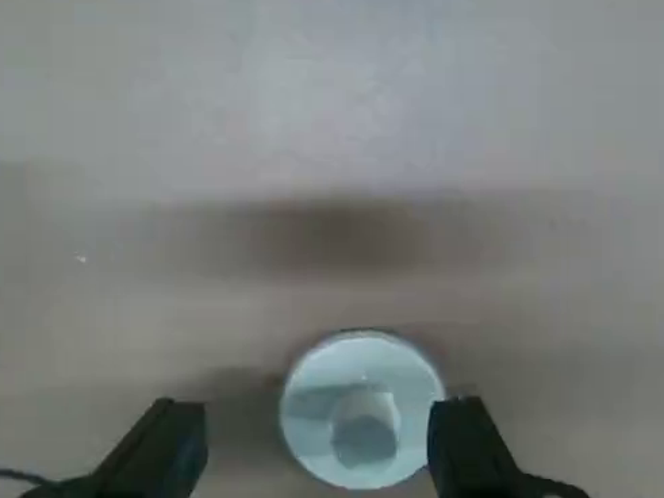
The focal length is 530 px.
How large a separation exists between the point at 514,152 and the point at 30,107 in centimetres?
16.9

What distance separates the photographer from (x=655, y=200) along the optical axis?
0.181 metres

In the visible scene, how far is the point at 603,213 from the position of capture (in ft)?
0.598

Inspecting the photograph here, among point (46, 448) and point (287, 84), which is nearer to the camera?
point (287, 84)

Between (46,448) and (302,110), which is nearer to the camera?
(302,110)

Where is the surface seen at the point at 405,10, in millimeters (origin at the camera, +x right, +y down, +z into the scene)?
(25, -81, 174)

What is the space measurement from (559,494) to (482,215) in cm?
10.8

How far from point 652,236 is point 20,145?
0.227 metres

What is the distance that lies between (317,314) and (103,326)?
0.079 metres

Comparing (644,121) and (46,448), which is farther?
(46,448)

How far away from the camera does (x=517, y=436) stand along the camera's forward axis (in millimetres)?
197

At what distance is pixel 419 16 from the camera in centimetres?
17.5

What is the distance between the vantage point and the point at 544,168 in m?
0.181

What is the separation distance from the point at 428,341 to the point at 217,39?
0.130m

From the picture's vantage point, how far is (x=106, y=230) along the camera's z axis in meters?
0.191

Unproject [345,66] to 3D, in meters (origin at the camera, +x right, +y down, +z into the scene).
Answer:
(0.005, -0.062, 0.178)

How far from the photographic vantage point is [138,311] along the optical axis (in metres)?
0.195

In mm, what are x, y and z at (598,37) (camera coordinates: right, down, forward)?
(91, -72, 173)

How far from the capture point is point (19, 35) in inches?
7.13

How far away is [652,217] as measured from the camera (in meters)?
0.182

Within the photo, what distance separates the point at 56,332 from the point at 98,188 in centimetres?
5.6
